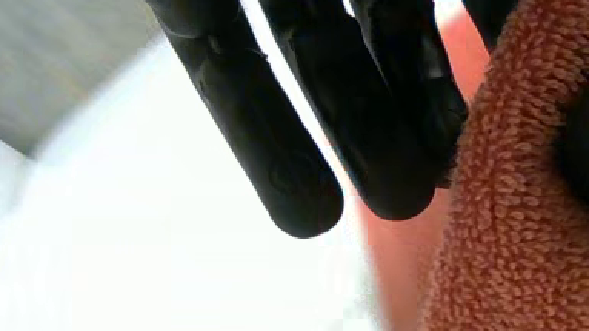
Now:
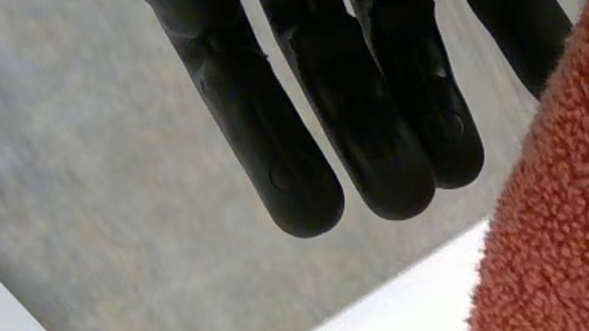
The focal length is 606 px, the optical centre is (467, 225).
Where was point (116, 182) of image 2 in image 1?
out of view
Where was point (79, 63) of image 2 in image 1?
out of view
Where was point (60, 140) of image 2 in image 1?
out of view
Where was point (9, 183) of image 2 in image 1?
out of view
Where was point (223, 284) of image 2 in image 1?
out of view
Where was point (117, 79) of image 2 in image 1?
out of view
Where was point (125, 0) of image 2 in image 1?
out of view
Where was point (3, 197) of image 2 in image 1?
out of view
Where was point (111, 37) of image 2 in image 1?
out of view
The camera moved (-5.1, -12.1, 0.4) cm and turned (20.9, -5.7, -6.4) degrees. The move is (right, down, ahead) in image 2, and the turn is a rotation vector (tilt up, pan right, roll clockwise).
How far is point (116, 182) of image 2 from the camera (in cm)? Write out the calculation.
In image 1: out of view, so can't triangulate
Estimated depth ≈ 62.5 cm
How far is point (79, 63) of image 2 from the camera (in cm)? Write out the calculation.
In image 1: out of view, so can't triangulate
Estimated depth ≈ 59.1 cm
